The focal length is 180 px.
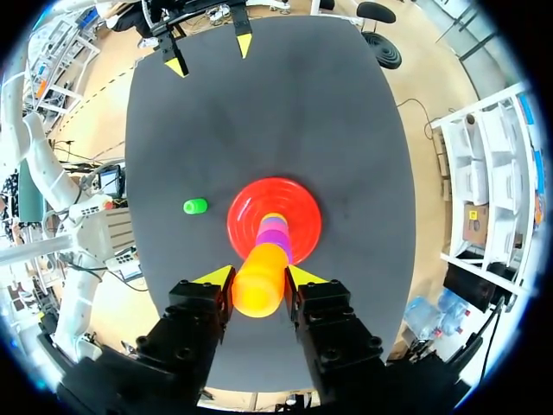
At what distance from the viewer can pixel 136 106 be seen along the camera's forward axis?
353 millimetres

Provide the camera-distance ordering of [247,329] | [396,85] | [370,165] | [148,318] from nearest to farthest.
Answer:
1. [370,165]
2. [247,329]
3. [396,85]
4. [148,318]

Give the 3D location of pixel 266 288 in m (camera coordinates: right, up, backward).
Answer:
(0.000, -0.047, -0.092)

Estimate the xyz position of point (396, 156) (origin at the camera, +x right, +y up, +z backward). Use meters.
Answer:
(0.271, 0.095, -0.304)

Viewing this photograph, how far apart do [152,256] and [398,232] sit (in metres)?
0.565

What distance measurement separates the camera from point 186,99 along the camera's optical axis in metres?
0.340

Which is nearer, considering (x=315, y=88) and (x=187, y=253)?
(x=315, y=88)

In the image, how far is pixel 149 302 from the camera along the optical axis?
1258 mm

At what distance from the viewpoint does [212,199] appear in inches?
13.58

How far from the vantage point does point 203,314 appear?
0.226 ft

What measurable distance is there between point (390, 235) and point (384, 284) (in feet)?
0.388

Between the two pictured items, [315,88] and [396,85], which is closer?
[315,88]

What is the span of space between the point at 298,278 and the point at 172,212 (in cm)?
34.0

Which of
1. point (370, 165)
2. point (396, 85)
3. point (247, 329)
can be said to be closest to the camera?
point (370, 165)

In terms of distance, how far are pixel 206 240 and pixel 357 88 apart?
454 millimetres

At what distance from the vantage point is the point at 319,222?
0.306 meters

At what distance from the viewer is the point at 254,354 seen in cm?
35.3

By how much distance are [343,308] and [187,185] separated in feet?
1.151

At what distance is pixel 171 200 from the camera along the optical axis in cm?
35.4

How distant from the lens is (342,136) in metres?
0.315

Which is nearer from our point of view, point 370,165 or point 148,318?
point 370,165

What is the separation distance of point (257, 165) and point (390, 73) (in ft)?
4.980

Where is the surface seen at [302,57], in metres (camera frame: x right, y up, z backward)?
(0.082, 0.324, -0.308)
